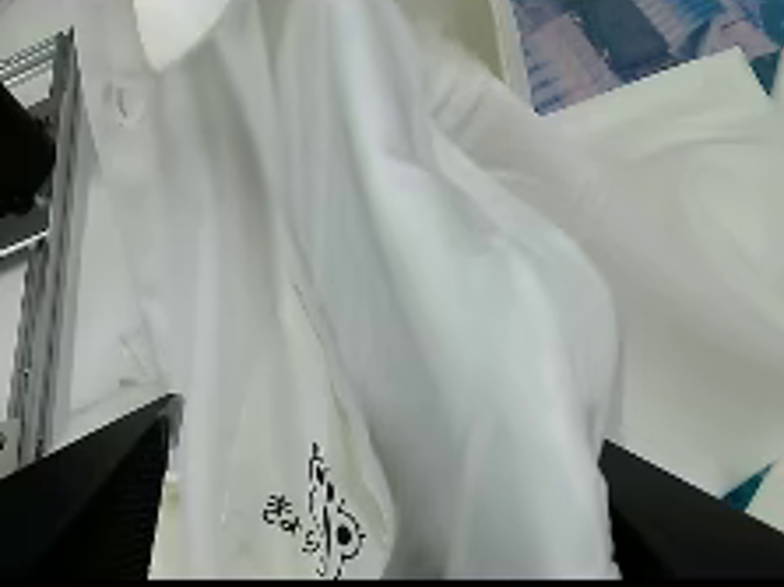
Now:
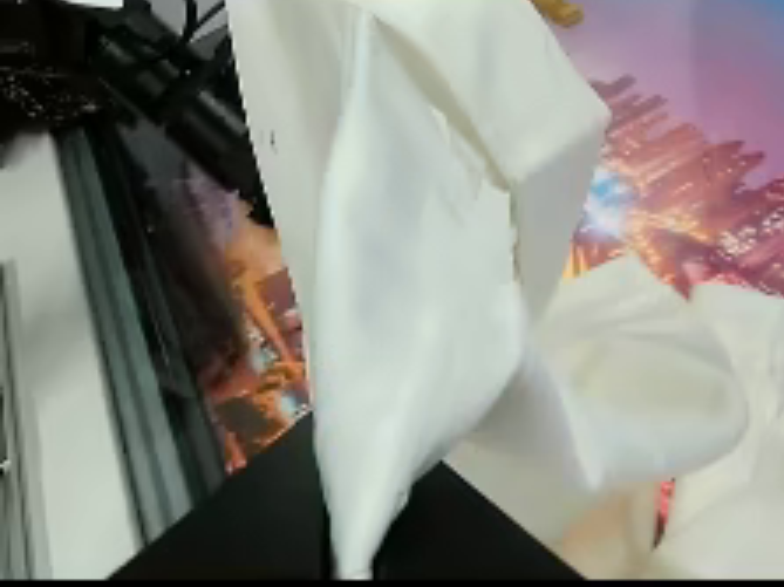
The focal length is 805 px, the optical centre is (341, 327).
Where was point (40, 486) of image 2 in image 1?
[79, 264]
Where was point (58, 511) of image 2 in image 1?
[92, 290]
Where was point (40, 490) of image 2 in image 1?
[79, 267]
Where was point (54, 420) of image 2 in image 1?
[103, 200]
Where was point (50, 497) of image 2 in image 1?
[88, 275]
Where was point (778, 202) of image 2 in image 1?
out of view
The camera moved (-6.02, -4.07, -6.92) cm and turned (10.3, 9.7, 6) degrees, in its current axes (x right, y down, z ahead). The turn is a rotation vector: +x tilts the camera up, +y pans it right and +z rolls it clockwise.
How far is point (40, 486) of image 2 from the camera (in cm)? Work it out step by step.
Match in image 1: (79, 264)
Lens distortion: small
Without the rotation = (79, 264) rotated by (-10.3, -9.7, -6) degrees = (-82, 448)
Shift in x = -82 − 40 = -122 px
Pixels from centre = -82 − 341 = -423 px
Depth = (focal length × move right − pixels from centre × move ahead) ÷ shift = (805 × (-6.02) − (-423) × (-6.92)) ÷ (-122) = (-4846.1 − 2927.16) ÷ (-122) = -7773.26 ÷ (-122) = 63.7 cm
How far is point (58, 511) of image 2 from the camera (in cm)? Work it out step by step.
Match in image 1: (92, 290)
Lens distortion: small
Without the rotation = (92, 290) rotated by (-10.3, -9.7, -6) degrees = (-66, 474)
Shift in x = -66 − 58 = -124 px
Pixels from centre = -66 − 341 = -407 px
Depth = (focal length × move right − pixels from centre × move ahead) ÷ shift = (805 × (-6.02) − (-407) × (-6.92)) ÷ (-124) = (-4846.1 − 2816.44) ÷ (-124) = -7662.54 ÷ (-124) = 61.8 cm
